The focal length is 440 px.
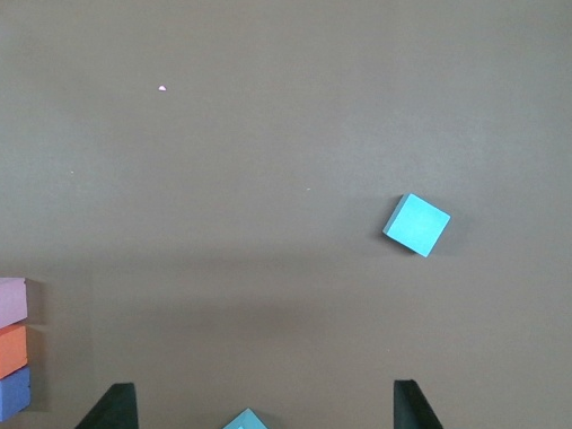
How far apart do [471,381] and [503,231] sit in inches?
8.40

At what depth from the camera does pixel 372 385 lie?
0.615m

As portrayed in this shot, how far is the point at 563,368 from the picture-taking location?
58.1 centimetres

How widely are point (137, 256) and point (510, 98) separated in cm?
57.0

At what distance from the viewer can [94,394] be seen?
2.194 ft

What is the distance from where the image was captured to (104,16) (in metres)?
0.646

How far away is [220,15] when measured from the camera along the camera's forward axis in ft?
2.047

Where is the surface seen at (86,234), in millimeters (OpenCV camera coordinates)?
(-301, 30, 661)

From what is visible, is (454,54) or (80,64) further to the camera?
(80,64)

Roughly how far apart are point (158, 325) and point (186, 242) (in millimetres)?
134

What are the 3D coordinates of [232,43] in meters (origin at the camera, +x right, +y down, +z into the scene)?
(-0.075, -0.241, 0.623)

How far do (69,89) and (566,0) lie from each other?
27.60 inches

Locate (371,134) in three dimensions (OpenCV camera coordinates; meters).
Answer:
(0.118, -0.109, 0.604)

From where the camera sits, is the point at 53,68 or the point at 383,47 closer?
the point at 383,47

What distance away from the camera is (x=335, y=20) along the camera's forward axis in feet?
1.983

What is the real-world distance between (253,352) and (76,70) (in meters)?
0.492

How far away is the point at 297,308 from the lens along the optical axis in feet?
2.049

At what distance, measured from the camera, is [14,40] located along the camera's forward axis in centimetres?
66.5

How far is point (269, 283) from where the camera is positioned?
24.75 inches

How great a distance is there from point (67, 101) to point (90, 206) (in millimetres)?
160
